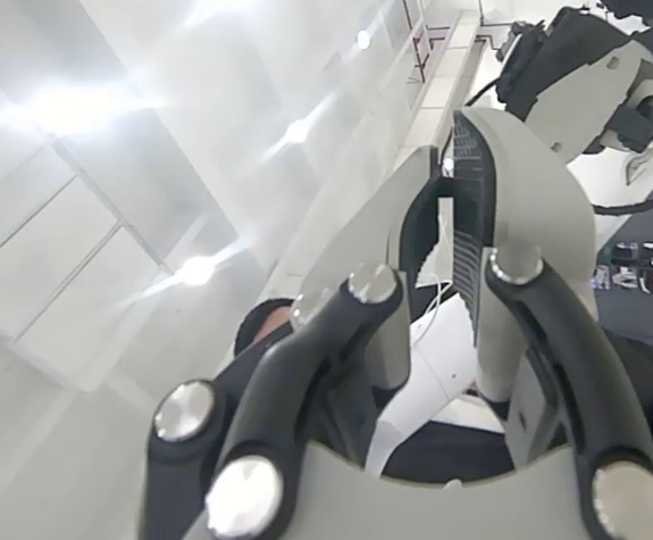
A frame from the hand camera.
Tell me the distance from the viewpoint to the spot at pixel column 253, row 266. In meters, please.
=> 4.453
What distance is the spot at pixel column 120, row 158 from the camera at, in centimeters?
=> 348.5
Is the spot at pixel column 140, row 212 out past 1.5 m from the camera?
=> Yes.
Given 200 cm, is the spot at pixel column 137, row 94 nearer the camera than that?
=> No.
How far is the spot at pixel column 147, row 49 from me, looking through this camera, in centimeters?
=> 334.2
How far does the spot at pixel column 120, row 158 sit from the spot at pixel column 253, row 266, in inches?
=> 54.2
